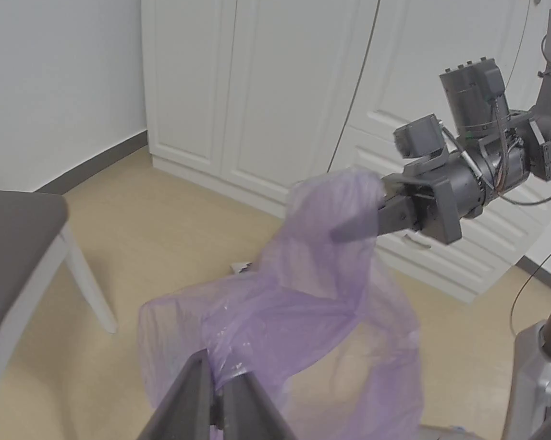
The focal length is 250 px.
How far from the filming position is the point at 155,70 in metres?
0.815

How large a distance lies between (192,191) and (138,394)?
0.829 metres

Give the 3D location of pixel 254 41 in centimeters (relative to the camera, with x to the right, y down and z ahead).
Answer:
(-3.7, -55.1, 67.6)

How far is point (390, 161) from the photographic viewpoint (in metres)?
0.765

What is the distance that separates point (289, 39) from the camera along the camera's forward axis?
64.8cm

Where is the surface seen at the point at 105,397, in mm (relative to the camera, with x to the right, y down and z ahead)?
(-369, 422, 406)

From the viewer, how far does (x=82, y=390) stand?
15.53 inches

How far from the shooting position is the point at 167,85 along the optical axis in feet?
2.762

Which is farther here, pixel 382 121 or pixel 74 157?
pixel 74 157

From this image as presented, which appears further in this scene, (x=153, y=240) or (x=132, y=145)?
(x=132, y=145)

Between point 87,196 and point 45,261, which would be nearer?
point 45,261

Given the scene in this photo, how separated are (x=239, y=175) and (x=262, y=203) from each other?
152mm

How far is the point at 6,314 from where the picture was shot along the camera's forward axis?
154 mm

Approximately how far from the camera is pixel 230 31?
673 millimetres

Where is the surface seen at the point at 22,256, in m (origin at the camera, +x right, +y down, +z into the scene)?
(-0.291, 0.044, 0.193)

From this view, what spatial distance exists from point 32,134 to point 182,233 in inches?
27.86

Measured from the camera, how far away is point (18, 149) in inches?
22.58

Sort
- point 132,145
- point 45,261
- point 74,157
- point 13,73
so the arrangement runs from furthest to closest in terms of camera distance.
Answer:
1. point 132,145
2. point 74,157
3. point 13,73
4. point 45,261

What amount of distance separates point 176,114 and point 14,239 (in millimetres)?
846

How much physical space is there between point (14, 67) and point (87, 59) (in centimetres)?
31.8

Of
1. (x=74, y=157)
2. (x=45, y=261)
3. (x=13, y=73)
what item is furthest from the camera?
(x=74, y=157)

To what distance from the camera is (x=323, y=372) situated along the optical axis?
0.613 meters

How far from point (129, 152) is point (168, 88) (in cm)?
52.7
